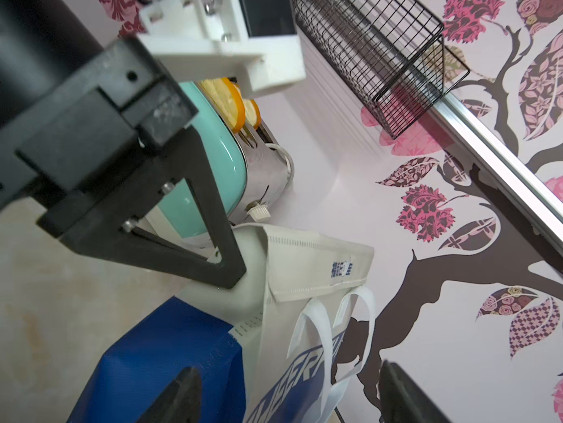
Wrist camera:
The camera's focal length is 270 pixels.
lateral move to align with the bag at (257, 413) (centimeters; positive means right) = -1.9
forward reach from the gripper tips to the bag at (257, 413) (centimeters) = 3.2
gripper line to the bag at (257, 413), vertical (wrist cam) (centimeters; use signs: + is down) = 7.2
